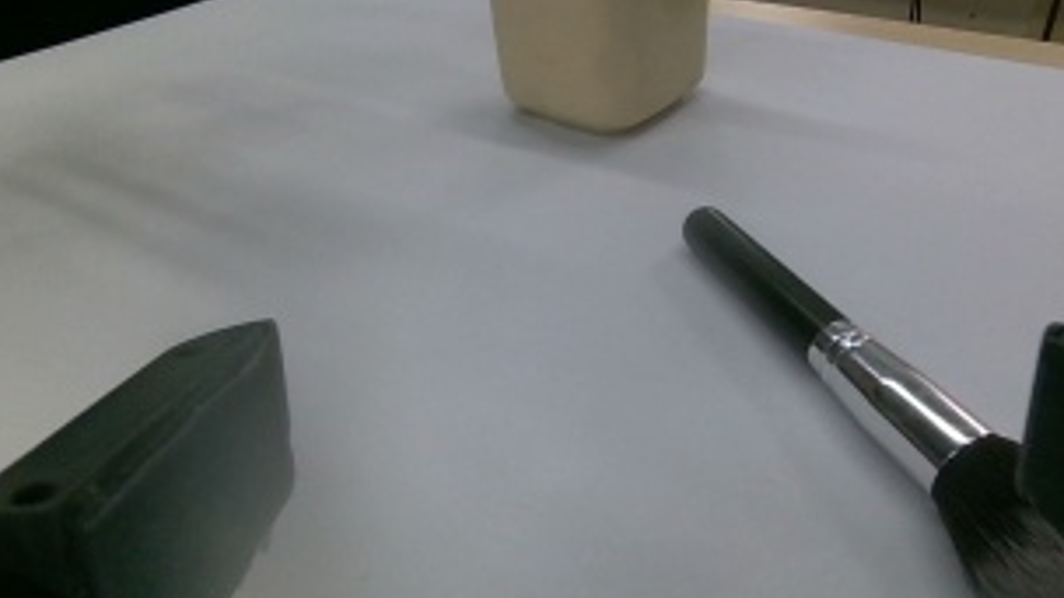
Operator: Planning a pinch grasp on the shiny metal ferrule: how wide is it, in centimeters? Return JSON.
Robot: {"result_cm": 1.8}
Operator: which is deeper the makeup brush @ (1034, 585) or the shiny metal ferrule
Return JSON.
Robot: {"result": "shiny metal ferrule"}
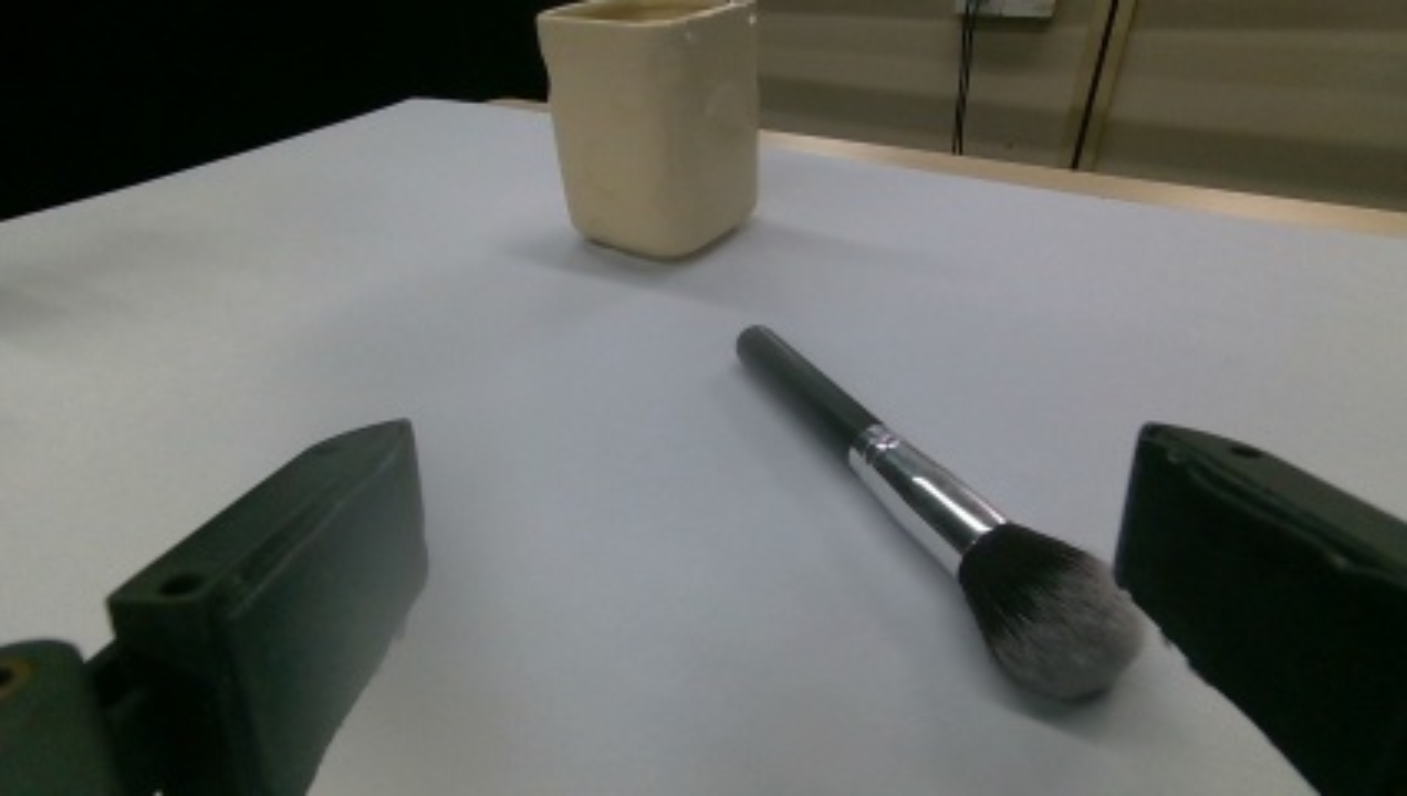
Operator: which is deeper the shiny metal ferrule or the makeup brush
Return JSON.
Robot: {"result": "shiny metal ferrule"}
